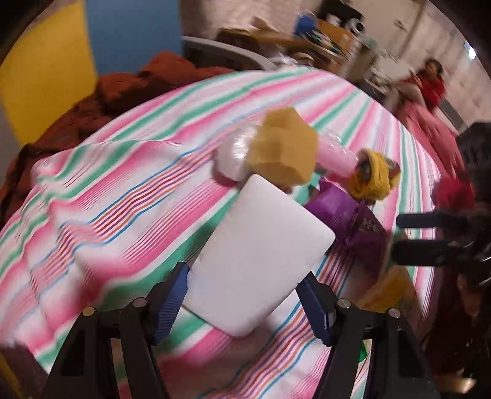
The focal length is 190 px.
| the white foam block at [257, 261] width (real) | 5.8 cm |
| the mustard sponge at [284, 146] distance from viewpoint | 15.8 cm |
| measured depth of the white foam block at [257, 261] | 10.6 cm |
